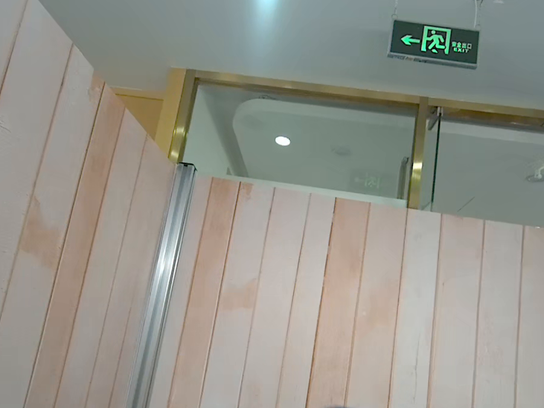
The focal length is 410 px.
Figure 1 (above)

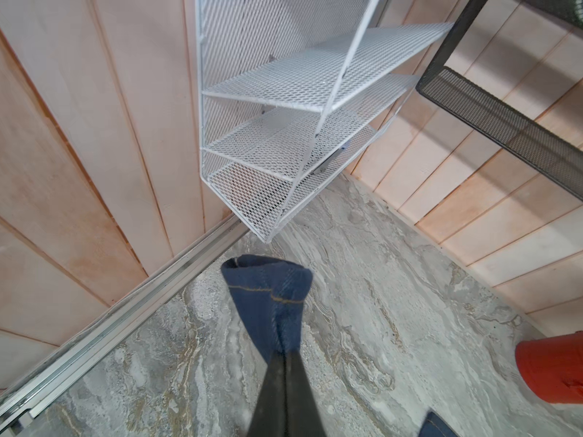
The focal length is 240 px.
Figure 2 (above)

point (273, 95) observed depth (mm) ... 187
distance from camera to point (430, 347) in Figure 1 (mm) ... 669
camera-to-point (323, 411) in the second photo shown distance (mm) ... 328
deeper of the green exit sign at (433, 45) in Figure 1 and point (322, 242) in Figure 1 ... green exit sign at (433, 45) in Figure 1
